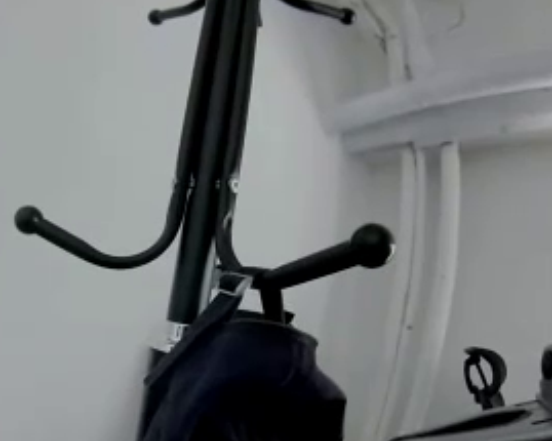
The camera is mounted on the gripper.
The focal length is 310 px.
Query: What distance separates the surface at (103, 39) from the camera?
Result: Maybe 84.6 centimeters.
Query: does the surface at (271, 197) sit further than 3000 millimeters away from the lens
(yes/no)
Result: No.
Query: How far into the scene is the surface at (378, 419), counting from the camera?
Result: Somewhere near 126.1 centimeters.
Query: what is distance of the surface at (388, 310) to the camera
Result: 144.3 centimeters, roughly.
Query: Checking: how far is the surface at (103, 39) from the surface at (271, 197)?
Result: That's roughly 81.4 centimeters.
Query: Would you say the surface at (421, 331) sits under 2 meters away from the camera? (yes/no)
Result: Yes.
